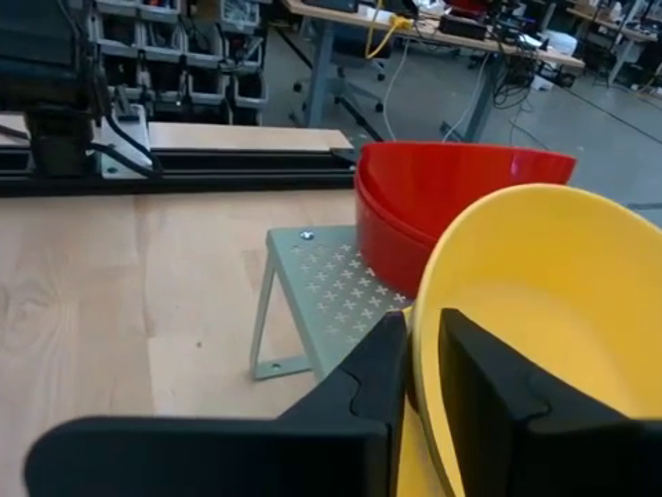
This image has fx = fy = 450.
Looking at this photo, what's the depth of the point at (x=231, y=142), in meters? Approximately 0.637 meters.
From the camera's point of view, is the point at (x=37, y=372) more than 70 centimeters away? No
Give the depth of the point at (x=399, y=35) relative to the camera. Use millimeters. I'd say 2060 millimeters.
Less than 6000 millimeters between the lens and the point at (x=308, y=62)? Yes
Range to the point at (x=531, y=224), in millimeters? I'd estimate 137 millimeters.
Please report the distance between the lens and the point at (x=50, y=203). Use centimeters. Close to 47.9 centimeters.
